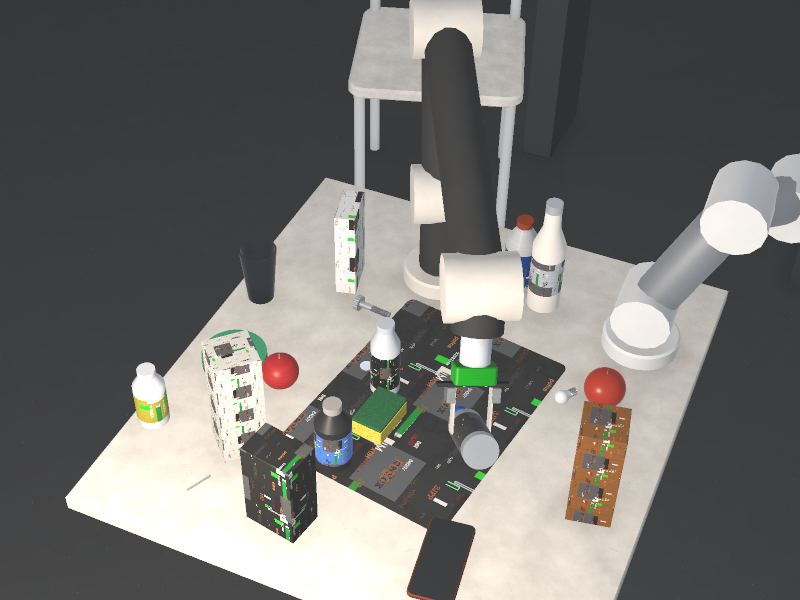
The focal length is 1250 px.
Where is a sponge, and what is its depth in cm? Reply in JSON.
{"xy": [379, 415], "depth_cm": 204.0}
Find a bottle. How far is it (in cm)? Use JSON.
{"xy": [547, 261], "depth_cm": 219.9}
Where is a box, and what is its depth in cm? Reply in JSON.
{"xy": [279, 482], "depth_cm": 181.0}
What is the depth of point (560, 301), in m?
2.307
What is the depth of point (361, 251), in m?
2.315
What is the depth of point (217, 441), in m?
2.030
